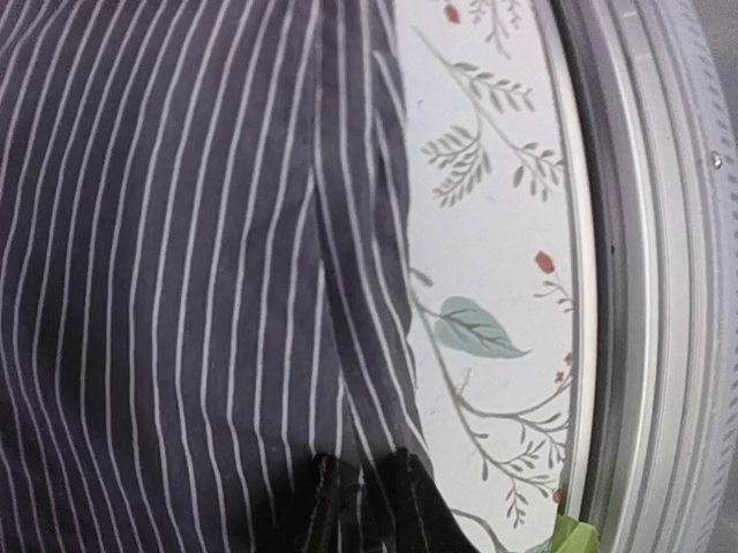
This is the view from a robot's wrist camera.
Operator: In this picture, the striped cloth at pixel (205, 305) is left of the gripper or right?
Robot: left
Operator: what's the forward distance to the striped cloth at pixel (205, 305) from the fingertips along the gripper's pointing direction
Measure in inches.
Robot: around 0.5in
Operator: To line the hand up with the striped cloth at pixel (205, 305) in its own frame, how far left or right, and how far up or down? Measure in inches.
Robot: left 1.5in and up 1.7in
